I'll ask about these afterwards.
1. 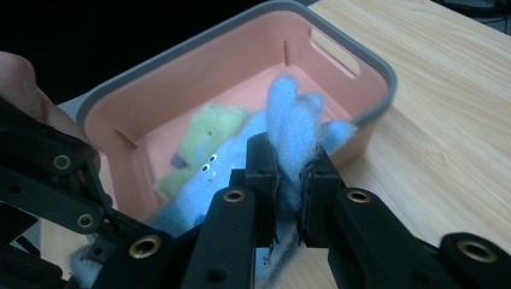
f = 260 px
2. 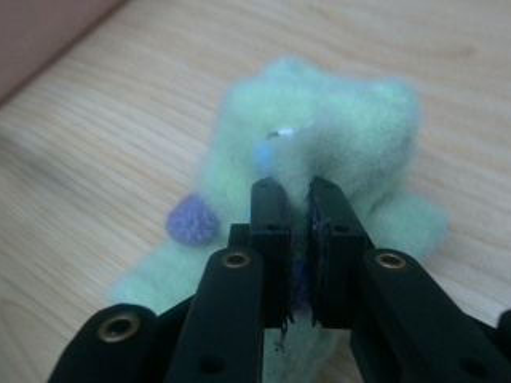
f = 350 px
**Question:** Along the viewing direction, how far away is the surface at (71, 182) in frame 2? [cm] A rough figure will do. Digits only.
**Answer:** 17

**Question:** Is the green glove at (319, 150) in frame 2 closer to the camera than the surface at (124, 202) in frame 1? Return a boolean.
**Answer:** true

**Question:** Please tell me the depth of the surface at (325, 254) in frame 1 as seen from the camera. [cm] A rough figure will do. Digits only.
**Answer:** 23

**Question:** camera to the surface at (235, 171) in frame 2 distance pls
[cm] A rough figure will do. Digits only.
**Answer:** 10

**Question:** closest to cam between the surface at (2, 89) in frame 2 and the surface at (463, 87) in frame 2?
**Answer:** surface at (463, 87) in frame 2

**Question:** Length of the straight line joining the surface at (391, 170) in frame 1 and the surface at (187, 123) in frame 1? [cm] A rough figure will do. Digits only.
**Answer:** 24

